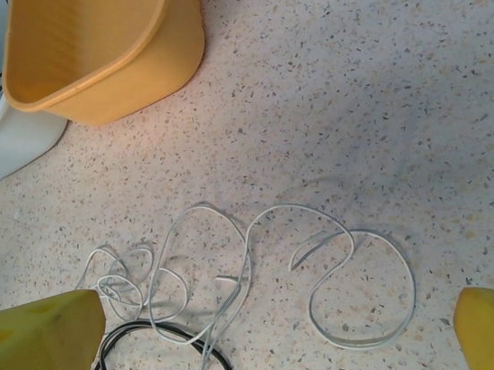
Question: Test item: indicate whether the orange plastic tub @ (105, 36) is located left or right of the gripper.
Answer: left

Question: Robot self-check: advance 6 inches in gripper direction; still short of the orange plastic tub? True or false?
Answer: true

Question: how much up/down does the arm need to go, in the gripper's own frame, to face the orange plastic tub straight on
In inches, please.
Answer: 1.7 inches up

